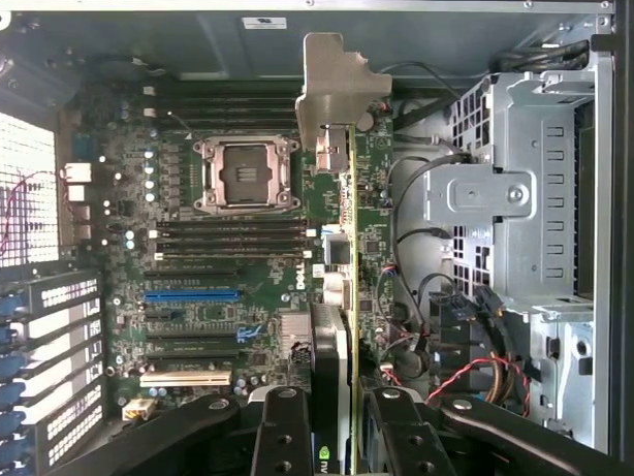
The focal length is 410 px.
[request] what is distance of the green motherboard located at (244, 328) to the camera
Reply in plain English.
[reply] About 39.8 centimetres.
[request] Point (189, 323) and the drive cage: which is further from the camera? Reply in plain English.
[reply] Point (189, 323) is farther.
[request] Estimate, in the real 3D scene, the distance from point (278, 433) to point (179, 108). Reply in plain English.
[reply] The distance is about 36.8 centimetres.
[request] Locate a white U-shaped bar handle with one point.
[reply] No white U-shaped bar handle in view, so I can't say.
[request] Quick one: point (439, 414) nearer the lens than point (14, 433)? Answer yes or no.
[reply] yes
